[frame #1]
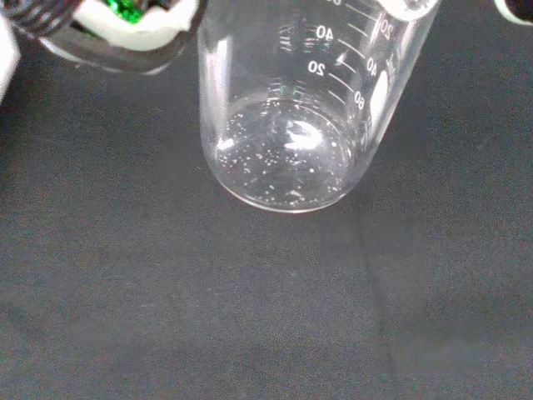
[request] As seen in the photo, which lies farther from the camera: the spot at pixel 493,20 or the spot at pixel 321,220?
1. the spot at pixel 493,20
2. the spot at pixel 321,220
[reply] 1.
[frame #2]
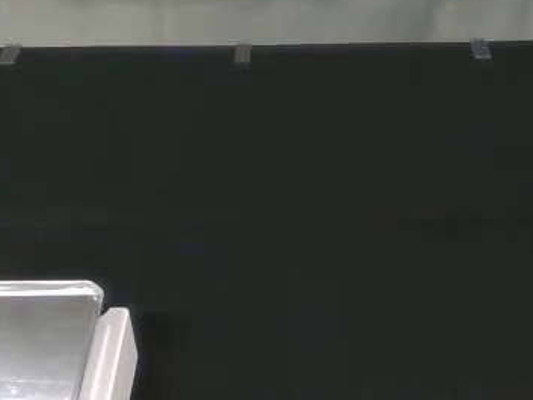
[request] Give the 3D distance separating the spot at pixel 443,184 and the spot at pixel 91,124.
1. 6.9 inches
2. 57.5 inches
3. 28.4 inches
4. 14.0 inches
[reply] 4.
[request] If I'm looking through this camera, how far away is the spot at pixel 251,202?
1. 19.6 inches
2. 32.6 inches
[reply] 2.
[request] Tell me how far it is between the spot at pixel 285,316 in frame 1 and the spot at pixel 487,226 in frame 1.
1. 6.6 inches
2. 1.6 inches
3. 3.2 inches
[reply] 1.
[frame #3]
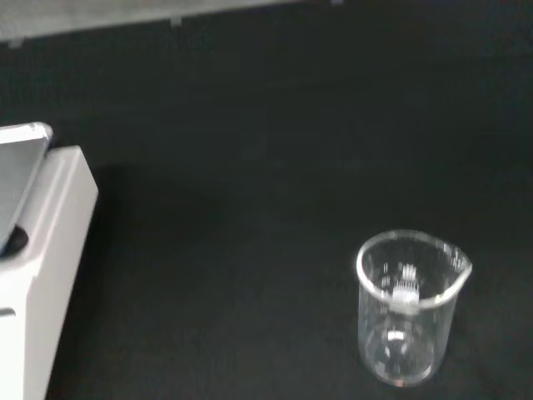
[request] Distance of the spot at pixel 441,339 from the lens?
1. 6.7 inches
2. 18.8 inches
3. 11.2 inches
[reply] 3.
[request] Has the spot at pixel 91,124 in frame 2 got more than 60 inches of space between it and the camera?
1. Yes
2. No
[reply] 2.
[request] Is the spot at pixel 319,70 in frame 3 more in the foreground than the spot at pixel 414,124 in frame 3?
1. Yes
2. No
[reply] 2.
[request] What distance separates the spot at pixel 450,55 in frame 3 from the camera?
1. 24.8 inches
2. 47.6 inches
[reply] 1.
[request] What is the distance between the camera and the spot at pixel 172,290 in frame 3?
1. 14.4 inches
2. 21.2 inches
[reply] 1.
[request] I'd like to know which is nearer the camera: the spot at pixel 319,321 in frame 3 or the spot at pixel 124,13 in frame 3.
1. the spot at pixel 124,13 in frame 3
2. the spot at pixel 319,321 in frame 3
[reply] 2.
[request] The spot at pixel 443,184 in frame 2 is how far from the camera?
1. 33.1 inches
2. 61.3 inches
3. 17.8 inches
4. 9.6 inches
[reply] 1.
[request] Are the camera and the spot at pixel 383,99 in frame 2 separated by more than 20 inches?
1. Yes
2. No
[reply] 1.
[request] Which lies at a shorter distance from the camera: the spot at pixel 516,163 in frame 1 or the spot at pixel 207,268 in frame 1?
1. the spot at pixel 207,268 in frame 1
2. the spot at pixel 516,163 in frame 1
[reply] 1.
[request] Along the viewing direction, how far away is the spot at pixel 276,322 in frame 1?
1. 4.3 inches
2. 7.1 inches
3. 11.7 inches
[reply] 3.
